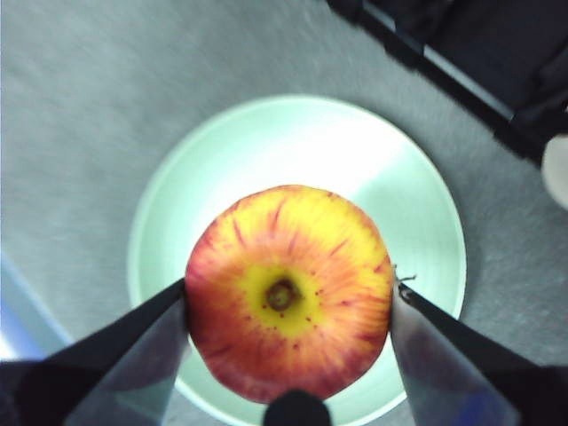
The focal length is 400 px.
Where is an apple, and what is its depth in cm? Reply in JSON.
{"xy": [290, 274], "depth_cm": 11.7}
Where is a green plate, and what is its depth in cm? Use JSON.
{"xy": [328, 144], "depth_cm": 26.1}
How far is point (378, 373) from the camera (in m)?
0.239
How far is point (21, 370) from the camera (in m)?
0.057
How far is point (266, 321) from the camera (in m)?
0.116
